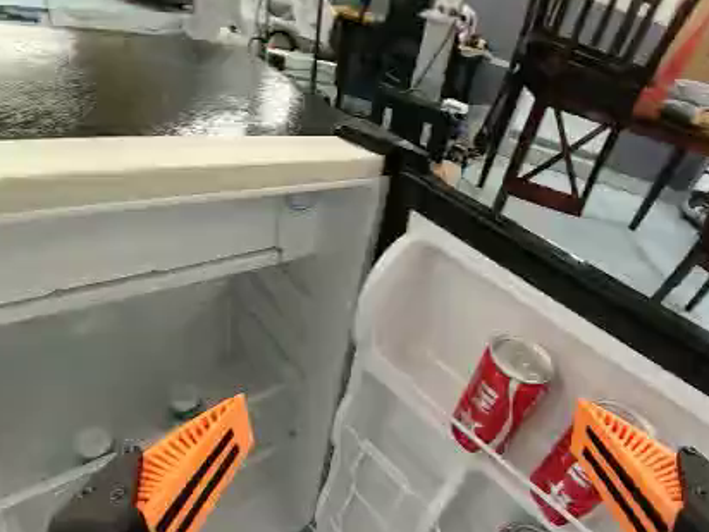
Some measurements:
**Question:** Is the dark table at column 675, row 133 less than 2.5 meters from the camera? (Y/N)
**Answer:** Y

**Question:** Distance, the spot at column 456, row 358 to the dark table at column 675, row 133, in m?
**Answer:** Looks like 2.014 meters.

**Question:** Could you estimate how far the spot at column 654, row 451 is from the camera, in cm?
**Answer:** About 12.0 centimeters.

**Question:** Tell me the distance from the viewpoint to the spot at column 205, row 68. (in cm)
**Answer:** I'd estimate 50.9 centimeters.

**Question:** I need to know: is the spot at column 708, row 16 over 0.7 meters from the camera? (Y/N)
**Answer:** Y

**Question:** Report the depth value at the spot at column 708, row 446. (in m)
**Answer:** 0.236 meters from the camera.

